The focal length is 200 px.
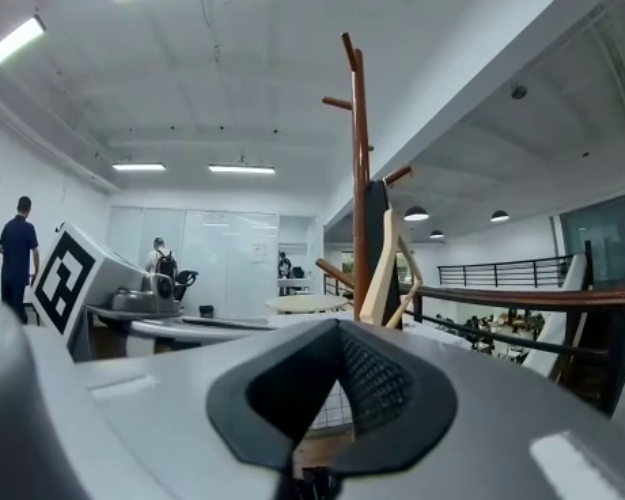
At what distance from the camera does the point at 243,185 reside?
452.6 centimetres

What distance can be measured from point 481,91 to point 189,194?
526.4 centimetres

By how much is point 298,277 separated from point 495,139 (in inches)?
201.31

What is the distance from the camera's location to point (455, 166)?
3.532 meters

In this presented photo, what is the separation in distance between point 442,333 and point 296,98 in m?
3.394

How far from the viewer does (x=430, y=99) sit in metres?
1.057

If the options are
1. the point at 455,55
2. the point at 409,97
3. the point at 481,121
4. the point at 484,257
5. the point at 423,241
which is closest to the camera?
the point at 455,55

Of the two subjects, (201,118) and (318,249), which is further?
(318,249)

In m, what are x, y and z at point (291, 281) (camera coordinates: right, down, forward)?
(-0.494, 0.748, 4.820)

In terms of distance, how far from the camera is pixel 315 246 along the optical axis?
4.717m

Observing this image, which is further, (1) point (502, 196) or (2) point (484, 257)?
(2) point (484, 257)

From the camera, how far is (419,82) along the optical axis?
1.162 meters

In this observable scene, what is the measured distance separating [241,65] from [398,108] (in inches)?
86.40

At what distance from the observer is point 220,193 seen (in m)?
4.439

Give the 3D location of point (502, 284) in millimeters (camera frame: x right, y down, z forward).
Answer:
(5515, 1230, 4583)

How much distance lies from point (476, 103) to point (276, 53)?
238.9 centimetres

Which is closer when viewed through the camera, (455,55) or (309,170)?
(455,55)

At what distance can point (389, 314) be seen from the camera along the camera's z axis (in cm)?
28.2

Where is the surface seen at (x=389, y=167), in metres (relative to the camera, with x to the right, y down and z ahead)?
(0.767, -0.823, 1.850)

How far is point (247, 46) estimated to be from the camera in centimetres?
176.2

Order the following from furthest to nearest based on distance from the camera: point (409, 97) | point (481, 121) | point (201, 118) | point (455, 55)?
point (201, 118)
point (481, 121)
point (409, 97)
point (455, 55)

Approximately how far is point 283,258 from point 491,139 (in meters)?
5.055

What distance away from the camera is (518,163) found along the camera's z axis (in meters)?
2.953
